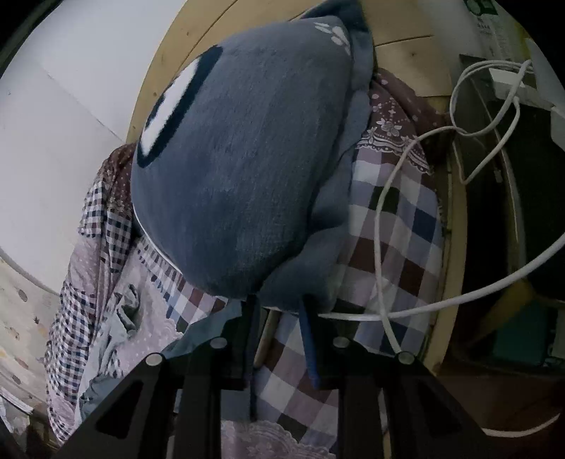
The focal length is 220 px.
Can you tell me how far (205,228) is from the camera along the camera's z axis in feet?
0.453

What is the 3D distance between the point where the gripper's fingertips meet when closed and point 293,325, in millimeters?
52

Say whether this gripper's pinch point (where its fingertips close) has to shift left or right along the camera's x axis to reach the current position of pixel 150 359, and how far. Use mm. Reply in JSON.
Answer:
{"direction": "left", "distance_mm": 48}

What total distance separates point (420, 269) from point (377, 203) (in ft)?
0.211

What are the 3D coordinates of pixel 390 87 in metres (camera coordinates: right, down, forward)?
(0.140, -0.196, 0.193)

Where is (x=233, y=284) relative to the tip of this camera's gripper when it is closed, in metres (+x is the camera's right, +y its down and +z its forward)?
(-0.033, -0.008, 0.018)

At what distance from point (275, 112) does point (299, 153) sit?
34 mm

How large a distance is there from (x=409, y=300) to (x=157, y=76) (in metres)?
0.731

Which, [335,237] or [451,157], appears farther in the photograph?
[451,157]

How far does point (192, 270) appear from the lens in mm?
148

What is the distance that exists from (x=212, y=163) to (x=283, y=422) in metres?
0.204

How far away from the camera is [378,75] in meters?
0.196

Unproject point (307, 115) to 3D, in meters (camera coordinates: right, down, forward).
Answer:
(0.020, -0.091, 0.134)

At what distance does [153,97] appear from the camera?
0.492 meters

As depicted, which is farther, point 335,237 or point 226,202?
point 335,237

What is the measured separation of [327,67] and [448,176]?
0.202 m

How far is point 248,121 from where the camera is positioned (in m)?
0.126

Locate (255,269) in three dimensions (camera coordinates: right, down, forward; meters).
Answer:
(-0.016, 0.017, 0.142)

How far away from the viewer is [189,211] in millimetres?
141

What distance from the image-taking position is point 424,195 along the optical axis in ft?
0.529

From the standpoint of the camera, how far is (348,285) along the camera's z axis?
148mm

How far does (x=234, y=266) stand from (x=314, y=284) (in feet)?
0.177

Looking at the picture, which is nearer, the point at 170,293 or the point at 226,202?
the point at 226,202

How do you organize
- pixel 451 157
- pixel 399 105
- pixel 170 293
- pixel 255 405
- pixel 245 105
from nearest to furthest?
1. pixel 245 105
2. pixel 255 405
3. pixel 399 105
4. pixel 451 157
5. pixel 170 293

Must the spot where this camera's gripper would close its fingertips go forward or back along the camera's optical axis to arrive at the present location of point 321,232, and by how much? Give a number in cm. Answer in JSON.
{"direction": "forward", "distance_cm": 3.1}

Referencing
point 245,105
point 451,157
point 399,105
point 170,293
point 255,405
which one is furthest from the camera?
point 170,293

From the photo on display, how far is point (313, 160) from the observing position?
14.1 cm
